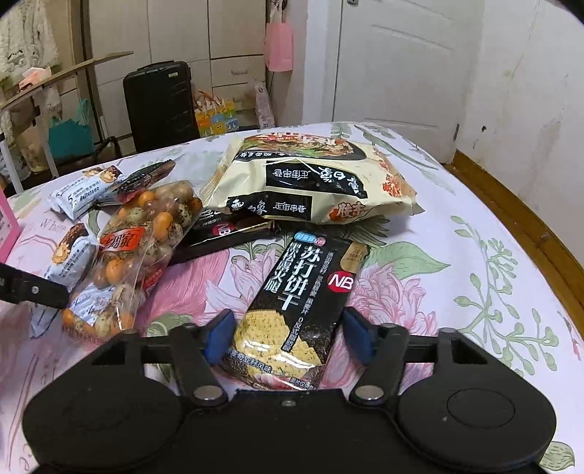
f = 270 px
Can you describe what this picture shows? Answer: A black gripper is in front of a table with a floral cover, on which several packaged snacks lie, with a black suitcase, cabinets and a white door in the background.
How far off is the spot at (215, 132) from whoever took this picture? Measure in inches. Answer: Roughly 58.7 inches.
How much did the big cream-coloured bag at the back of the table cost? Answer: I can't tell its price from the photo.
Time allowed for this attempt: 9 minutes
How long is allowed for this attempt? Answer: 9 minutes
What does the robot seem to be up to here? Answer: It seems to be reaching for a packaged item on a table of snacks.
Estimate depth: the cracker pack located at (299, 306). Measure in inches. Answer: Roughly 5.5 inches.
